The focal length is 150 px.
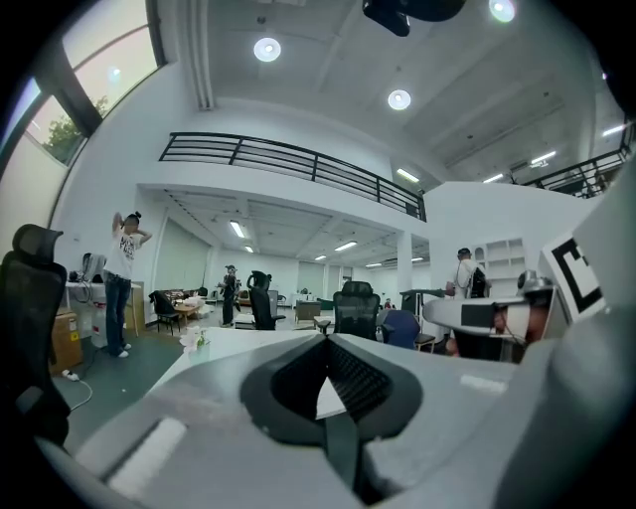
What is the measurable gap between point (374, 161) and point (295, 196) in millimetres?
2481

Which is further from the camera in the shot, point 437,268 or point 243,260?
point 243,260

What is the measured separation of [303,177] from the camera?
8.416ft

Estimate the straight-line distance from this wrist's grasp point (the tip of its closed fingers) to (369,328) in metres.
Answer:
1.570

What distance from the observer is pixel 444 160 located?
12.695 ft

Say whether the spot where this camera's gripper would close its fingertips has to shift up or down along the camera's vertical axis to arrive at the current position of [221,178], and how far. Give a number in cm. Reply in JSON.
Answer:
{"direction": "up", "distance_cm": 126.1}

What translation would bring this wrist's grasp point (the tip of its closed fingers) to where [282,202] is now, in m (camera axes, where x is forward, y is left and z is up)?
(2.205, 0.636, 0.952)

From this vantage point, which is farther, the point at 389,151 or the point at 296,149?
the point at 389,151

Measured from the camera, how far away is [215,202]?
268.4 centimetres

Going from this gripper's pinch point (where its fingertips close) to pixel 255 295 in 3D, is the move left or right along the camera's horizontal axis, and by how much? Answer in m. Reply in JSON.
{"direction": "left", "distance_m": 0.563}

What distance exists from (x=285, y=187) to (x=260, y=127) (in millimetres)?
1781

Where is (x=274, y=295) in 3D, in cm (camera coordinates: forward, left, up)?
(423.9, 137.2, -113.1)

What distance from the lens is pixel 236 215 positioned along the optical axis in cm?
327.8

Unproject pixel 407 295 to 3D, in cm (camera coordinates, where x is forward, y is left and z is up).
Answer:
(224.8, -143.3, -63.5)

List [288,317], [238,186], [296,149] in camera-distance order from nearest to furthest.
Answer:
[238,186]
[296,149]
[288,317]

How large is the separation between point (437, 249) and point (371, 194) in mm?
2030

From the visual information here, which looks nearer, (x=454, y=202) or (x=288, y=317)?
(x=454, y=202)

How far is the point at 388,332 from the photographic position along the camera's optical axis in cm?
115.4

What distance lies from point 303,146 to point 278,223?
1.874 meters

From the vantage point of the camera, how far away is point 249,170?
6.673ft

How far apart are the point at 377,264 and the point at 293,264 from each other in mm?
3204

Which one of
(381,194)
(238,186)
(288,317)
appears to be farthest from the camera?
(288,317)

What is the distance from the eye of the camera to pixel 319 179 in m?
2.670

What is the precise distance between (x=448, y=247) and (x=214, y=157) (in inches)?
198.37

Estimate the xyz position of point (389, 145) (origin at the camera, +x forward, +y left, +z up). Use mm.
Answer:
(3225, -1786, 2961)

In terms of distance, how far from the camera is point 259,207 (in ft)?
9.538

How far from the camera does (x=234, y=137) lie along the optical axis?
2120 millimetres
